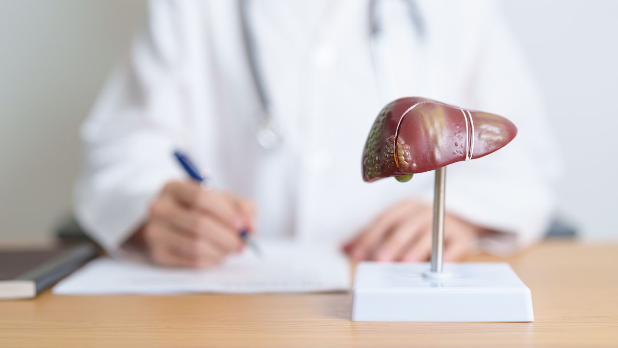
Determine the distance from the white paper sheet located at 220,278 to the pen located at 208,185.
12.7 centimeters
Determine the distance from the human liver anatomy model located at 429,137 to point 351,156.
43.7 centimeters
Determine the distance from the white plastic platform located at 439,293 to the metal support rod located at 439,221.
5.9 centimeters
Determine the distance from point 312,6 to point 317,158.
18.7 centimeters
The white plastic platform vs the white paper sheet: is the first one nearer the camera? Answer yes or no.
yes
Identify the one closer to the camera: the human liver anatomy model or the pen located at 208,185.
It looks like the human liver anatomy model is nearer.
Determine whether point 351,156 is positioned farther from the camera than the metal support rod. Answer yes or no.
yes
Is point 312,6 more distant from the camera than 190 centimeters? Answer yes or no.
no
